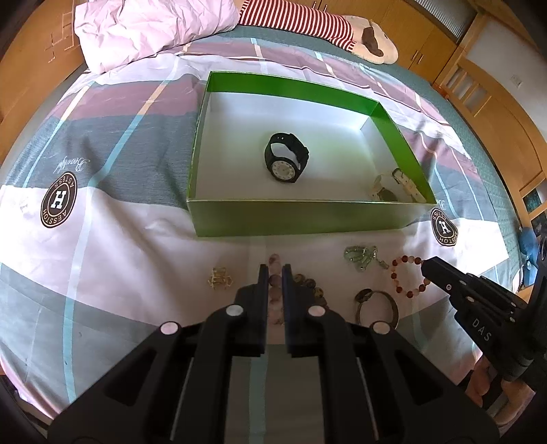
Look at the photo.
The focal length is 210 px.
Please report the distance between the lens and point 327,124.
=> The camera is 32.9 centimeters from point 327,124.
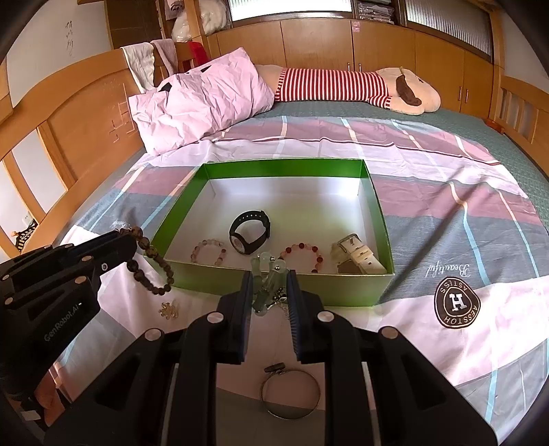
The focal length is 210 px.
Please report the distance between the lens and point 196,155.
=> The camera is 56.4 centimeters from point 196,155.
